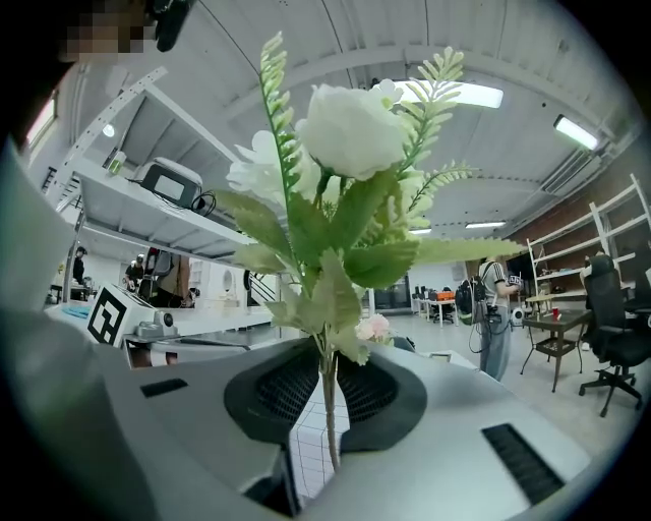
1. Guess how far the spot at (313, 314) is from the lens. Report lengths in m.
Around 0.086 metres.
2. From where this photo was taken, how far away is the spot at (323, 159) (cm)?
Around 8.2 centimetres.
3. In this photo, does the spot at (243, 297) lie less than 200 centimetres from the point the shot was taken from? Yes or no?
No.
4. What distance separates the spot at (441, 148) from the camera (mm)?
Around 1515 millimetres.
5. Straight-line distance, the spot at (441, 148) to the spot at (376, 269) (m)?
Around 2.594 metres.
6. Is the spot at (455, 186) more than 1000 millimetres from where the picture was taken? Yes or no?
Yes.
